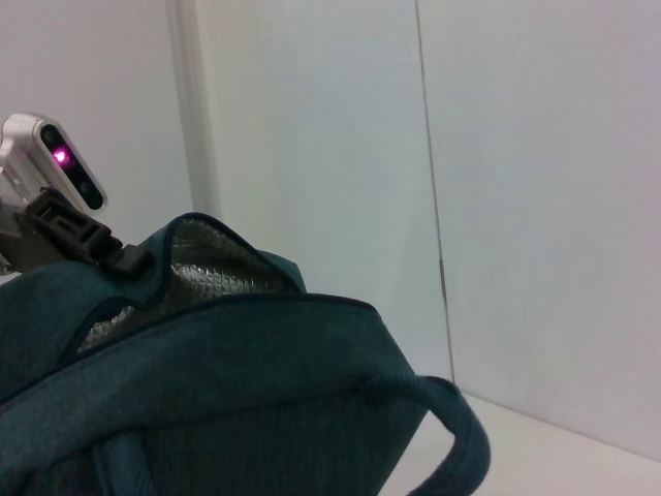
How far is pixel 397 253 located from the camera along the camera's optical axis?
0.713m

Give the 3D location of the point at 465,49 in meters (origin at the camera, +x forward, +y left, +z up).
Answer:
(0.546, -0.111, 0.175)

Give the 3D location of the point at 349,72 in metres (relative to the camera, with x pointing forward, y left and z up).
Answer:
(0.706, -0.014, 0.199)

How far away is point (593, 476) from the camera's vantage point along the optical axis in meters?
0.518

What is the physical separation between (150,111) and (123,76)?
78mm

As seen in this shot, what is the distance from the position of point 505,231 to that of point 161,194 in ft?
2.885

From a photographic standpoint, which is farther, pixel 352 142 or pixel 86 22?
pixel 86 22

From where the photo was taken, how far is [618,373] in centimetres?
52.8

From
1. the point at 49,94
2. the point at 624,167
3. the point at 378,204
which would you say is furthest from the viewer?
the point at 49,94

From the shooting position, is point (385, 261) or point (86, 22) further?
point (86, 22)

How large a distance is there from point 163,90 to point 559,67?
93.2 centimetres

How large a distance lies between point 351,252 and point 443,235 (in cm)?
19.0

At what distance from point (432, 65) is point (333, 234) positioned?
0.306 meters

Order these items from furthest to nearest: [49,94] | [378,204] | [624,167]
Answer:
[49,94], [378,204], [624,167]

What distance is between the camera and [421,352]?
0.751 metres

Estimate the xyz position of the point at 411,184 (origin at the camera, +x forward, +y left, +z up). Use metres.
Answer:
(0.655, -0.078, 0.069)

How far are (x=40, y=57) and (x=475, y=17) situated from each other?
919 mm

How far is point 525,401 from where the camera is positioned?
0.636 metres

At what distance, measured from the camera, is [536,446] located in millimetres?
577

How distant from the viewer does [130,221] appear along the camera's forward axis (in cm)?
126.7

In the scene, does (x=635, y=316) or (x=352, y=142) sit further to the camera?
(x=352, y=142)

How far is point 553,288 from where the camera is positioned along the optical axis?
1.810 ft

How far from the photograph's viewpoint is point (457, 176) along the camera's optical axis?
0.595 meters
